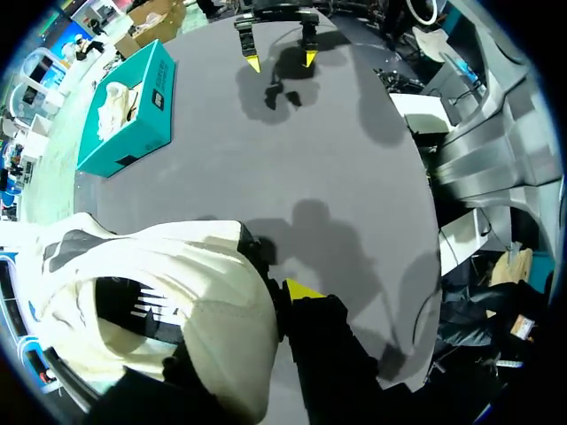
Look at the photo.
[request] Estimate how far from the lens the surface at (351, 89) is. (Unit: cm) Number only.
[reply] 39.1
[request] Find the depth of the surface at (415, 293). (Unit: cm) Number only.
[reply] 33.9
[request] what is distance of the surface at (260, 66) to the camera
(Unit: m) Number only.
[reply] 0.413
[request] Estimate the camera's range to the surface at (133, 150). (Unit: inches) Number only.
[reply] 14.3
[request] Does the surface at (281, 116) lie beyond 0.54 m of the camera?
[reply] no
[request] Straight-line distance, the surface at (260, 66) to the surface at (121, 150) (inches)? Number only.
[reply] 17.2
